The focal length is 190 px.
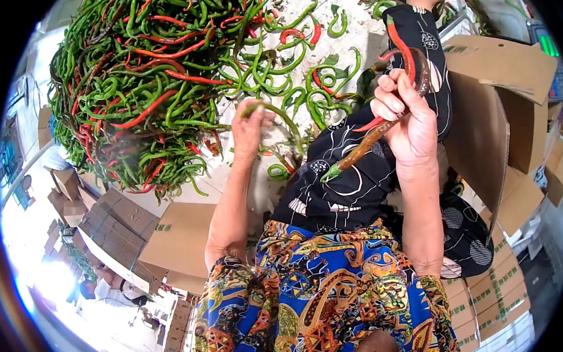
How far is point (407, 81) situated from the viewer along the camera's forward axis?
0.160 meters

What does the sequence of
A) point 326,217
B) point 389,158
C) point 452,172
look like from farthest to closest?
1. point 452,172
2. point 326,217
3. point 389,158

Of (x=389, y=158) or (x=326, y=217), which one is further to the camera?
(x=326, y=217)

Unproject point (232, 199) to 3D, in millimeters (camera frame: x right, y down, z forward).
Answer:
(-98, 46, 373)

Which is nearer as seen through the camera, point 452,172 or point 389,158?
point 389,158

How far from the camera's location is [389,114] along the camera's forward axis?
0.636 feet

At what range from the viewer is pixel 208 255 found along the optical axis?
0.335m

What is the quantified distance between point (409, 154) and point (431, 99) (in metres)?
0.102

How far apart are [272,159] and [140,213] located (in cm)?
78.8

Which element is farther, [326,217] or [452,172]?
[452,172]

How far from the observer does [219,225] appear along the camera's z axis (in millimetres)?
361

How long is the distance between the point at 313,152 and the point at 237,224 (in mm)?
216

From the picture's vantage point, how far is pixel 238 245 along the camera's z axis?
0.365 metres

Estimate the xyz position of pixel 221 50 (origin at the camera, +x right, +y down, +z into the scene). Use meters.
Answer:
(-0.164, -0.332, 0.413)

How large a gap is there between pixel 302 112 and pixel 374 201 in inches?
12.70

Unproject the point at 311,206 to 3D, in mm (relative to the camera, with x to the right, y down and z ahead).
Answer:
(49, 49, 311)

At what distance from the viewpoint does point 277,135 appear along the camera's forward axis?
0.562 m

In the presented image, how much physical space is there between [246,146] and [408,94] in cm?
29.5

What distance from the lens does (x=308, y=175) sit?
1.095 feet

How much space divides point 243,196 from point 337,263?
0.236 m

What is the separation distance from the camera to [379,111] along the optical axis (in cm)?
20.1

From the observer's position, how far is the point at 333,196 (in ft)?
0.952

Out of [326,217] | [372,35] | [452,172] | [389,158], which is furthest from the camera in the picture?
[452,172]
